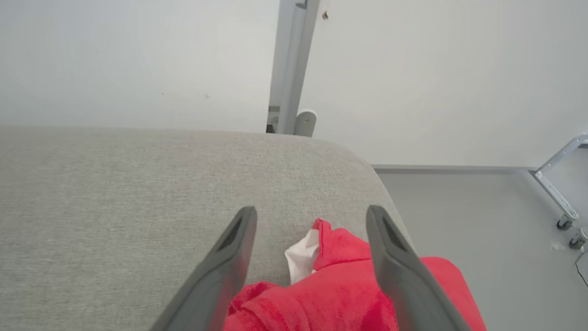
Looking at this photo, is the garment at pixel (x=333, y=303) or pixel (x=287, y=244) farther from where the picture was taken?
Pixel (x=287, y=244).
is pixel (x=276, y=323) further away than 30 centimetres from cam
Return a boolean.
False
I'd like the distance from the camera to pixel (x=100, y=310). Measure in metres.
0.187 metres.
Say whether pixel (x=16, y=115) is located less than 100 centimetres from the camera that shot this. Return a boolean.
True
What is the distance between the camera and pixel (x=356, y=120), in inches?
26.3 inches.
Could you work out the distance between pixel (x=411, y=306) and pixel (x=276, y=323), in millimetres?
116 millimetres.
